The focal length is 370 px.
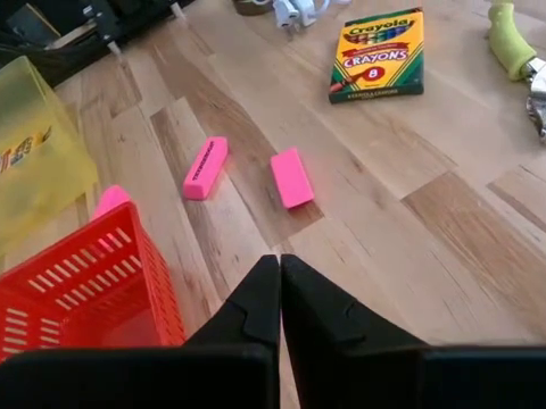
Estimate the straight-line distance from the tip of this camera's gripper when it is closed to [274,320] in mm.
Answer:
43

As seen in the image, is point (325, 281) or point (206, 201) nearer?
point (325, 281)

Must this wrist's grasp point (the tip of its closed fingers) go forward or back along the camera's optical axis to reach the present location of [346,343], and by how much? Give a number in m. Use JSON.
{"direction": "back", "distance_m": 0.050}

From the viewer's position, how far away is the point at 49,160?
30.8cm

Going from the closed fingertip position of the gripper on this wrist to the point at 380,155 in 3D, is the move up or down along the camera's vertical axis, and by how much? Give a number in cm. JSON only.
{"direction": "up", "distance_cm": 5.4}

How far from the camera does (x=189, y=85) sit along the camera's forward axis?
1.342ft

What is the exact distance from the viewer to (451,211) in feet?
0.748

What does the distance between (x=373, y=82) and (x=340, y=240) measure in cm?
13.9

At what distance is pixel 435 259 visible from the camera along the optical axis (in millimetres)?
214

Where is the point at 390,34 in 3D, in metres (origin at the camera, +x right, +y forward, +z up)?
(0.103, 0.332, 0.150)

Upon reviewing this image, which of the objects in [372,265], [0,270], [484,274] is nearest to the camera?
[484,274]

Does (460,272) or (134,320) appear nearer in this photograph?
(460,272)

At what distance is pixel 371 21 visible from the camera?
35.4 cm

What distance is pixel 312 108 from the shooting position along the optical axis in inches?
12.74

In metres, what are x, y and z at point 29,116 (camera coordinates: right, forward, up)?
(-0.333, 0.481, 0.121)

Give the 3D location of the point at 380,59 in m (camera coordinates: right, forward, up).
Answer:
(0.089, 0.314, 0.121)

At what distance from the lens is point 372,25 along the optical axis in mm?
350

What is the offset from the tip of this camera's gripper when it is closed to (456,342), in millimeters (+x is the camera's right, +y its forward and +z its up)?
(87, 78, -49)

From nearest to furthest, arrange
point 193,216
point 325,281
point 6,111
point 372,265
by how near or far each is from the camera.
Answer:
point 325,281 < point 372,265 < point 193,216 < point 6,111

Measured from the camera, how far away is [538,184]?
0.721ft

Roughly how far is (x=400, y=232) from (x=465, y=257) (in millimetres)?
37

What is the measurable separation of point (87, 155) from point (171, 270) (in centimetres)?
17.4

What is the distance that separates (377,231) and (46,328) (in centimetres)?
23.3

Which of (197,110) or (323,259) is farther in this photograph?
(197,110)

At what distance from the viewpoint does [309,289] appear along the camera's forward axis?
0.270ft

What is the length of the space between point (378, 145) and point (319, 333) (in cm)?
22.8
